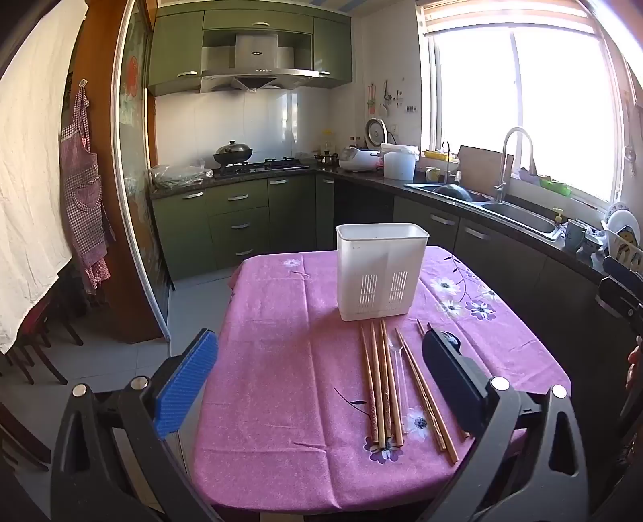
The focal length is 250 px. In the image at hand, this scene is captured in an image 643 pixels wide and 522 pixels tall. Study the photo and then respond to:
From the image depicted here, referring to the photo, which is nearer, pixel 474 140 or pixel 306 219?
pixel 474 140

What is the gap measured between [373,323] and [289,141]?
224.1 centimetres

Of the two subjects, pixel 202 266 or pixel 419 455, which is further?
pixel 202 266

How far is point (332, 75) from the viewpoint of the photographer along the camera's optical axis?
5.623 ft

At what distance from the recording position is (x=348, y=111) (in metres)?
2.019

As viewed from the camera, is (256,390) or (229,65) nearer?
(256,390)

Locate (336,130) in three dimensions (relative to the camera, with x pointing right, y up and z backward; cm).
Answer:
(16.8, 132.9, -222.3)

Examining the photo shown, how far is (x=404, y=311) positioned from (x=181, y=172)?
1.748 metres

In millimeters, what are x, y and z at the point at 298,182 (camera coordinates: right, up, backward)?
(-160, 626, -1859)

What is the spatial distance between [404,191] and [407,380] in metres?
1.005

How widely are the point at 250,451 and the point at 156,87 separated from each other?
2.174 metres

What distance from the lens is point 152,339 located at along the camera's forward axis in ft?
4.062

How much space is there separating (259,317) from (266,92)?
7.426ft

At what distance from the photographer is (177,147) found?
1727 mm

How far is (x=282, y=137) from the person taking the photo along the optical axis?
2.154m

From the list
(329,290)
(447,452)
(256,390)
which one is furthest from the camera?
(329,290)

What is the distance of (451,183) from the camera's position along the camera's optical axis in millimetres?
1260

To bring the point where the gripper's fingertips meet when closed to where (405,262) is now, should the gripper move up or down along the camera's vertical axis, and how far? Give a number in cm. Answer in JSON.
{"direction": "up", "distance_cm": 3.5}

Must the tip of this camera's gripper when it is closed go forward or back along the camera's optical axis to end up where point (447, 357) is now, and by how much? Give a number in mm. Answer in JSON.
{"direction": "back", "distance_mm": 49}

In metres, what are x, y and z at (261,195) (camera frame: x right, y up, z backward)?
(-0.436, 0.504, -1.770)

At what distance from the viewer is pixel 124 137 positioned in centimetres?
88.7

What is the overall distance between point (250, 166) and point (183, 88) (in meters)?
0.963

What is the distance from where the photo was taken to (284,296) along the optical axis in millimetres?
497

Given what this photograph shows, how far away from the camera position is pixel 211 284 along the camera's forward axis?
1.833m

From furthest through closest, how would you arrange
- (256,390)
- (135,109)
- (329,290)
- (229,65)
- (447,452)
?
(229,65) → (135,109) → (329,290) → (256,390) → (447,452)

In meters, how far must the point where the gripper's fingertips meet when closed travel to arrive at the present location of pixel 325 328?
0.293

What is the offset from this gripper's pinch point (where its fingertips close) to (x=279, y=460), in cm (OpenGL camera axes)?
(-4.5, -18.6, -7.8)
